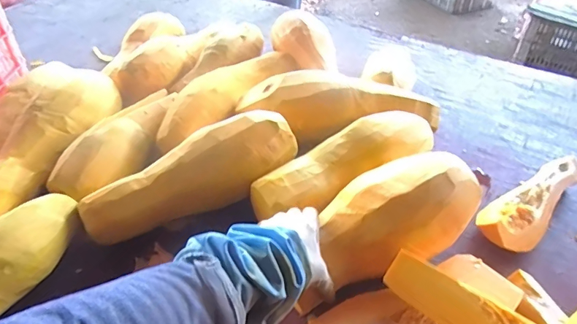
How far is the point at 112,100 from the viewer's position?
0.835 m

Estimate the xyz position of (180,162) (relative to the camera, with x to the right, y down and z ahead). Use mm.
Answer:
(-172, 1, 650)

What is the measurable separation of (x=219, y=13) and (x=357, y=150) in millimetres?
945

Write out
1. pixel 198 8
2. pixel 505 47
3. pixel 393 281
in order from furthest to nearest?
pixel 505 47
pixel 198 8
pixel 393 281

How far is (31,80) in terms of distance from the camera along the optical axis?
33.83 inches

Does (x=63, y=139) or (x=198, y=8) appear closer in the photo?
(x=63, y=139)

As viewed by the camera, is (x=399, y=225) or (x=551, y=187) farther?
(x=551, y=187)

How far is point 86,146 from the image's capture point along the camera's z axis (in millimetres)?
703

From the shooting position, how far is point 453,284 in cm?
48.4

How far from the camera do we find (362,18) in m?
2.270

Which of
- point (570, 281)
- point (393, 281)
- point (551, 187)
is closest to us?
point (393, 281)

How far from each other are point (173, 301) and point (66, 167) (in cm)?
44.2

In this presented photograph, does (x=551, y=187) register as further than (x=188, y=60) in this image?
No

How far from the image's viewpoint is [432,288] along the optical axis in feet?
1.610

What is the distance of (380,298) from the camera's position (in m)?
0.532

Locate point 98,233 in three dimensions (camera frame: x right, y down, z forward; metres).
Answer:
(-0.298, 0.113, 0.636)

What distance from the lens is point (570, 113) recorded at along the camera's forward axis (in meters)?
0.919

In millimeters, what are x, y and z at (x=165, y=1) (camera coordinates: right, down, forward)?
(-445, -582, 1471)

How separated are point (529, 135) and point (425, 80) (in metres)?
0.281

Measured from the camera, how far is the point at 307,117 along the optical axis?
76.5cm

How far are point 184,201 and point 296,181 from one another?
0.187m

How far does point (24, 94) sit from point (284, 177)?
0.571 metres

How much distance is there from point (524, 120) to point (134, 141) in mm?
821
